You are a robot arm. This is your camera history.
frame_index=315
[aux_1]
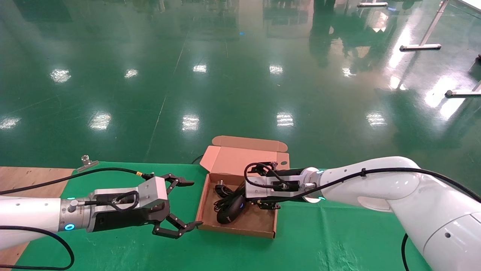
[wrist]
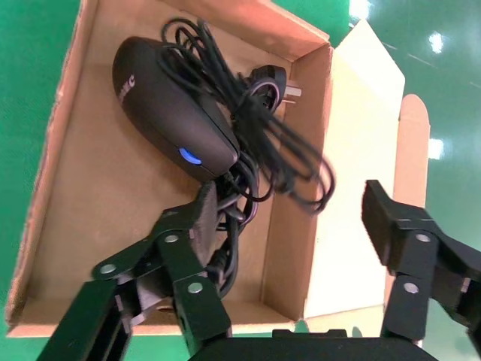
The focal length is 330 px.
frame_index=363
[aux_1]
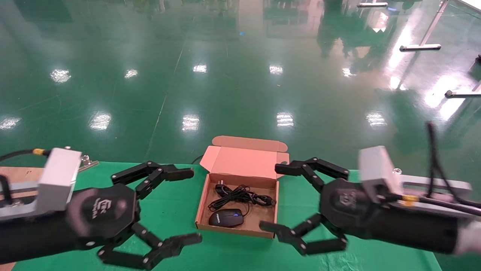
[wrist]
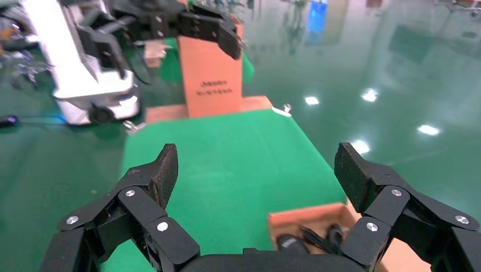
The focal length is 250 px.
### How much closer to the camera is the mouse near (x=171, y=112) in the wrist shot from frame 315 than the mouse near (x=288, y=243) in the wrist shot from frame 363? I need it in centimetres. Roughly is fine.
28

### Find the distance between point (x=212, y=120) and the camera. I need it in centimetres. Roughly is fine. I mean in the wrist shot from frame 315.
21

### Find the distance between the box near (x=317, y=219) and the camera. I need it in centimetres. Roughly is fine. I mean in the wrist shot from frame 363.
56

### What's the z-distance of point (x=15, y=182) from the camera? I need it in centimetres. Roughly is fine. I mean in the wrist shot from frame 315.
21

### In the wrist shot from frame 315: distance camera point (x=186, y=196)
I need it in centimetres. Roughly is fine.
25

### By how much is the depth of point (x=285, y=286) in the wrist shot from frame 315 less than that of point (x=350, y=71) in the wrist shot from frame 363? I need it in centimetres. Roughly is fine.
237

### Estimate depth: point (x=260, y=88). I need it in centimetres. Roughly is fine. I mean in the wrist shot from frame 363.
232

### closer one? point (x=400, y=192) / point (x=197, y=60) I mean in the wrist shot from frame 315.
point (x=197, y=60)

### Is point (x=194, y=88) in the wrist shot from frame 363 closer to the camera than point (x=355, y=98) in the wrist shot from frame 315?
no

